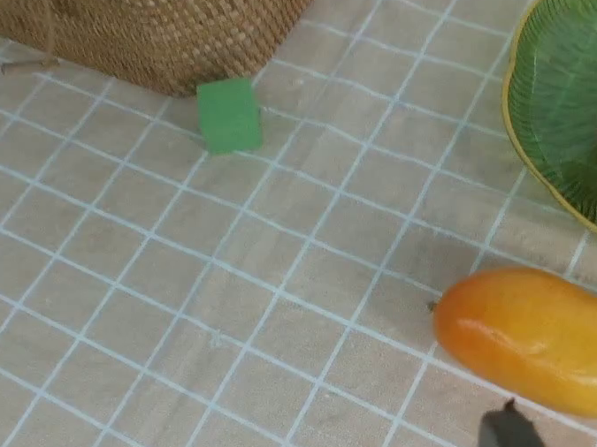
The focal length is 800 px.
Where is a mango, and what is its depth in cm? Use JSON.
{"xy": [554, 351], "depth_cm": 39.4}
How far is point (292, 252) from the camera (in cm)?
50.2
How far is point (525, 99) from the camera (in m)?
0.506
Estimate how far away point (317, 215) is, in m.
0.511
